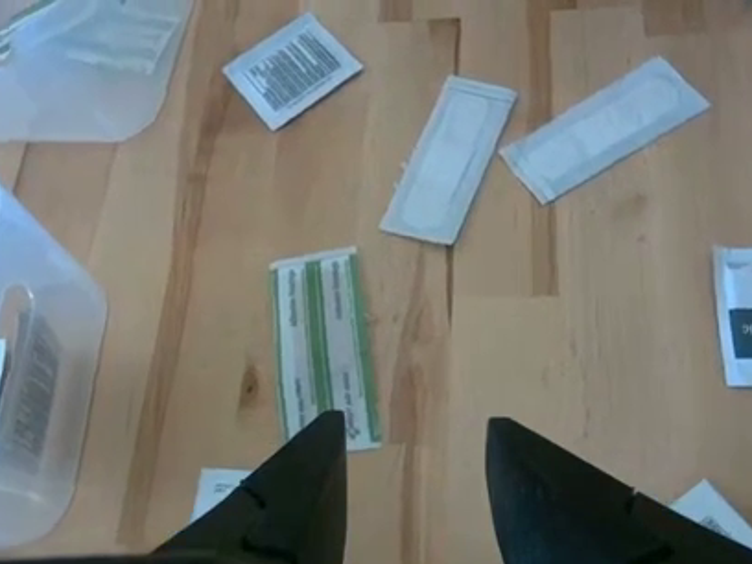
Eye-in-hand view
Prompt: Is the green strip at <319, 347> on the gripper's right or left side?
Response: left

Prompt: Guess how far the green strip at <319, 347> is from the lens. Answer in cm. A rough figure will do. Leave out the unit.
Response: 25

